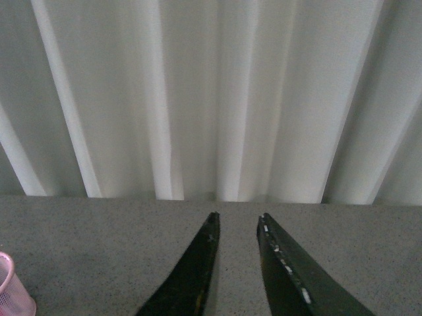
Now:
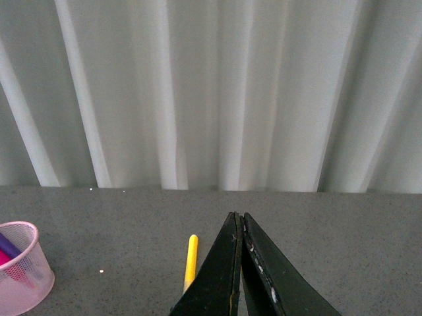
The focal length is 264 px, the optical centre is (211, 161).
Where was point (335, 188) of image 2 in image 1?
[341, 200]
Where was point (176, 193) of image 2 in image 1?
[171, 204]
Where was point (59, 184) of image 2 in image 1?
[45, 193]
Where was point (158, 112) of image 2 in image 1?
[151, 119]
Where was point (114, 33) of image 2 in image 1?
[100, 32]
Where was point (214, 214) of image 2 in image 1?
hidden
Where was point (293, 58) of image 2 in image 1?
[300, 62]
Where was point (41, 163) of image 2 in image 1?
[25, 172]
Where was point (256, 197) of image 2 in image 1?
[256, 209]
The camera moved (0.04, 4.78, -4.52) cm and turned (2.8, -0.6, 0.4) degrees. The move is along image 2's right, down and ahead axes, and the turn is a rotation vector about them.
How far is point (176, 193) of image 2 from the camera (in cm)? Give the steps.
Match in image 1: (171, 204)
Lens distortion: small
With the camera's turn undone = (171, 204) rotated by (-2.8, 0.6, -0.4) degrees = (174, 218)
Parallax in y = 218 - 193 = 25 px
Pixels from centre = 218 - 161 = 57 px
Depth = (focal length * move down - pixels from centre * move ahead) / parallax = (264 * 4.78 - 57 * (-4.52)) / 25 = (1261.92 - (-257.64)) / 25 = 1519.56 / 25 = 60.8 cm
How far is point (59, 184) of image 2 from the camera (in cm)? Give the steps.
Match in image 1: (45, 193)
Lens distortion: small
With the camera's turn undone = (45, 193) rotated by (-2.8, 0.6, -0.4) degrees = (48, 207)
Parallax in y = 207 - 184 = 23 px
Pixels from centre = 207 - 161 = 46 px
Depth = (focal length * move down - pixels from centre * move ahead) / parallax = (264 * 4.78 - 46 * (-4.52)) / 23 = (1261.92 - (-207.92)) / 23 = 1469.84 / 23 = 63.9 cm
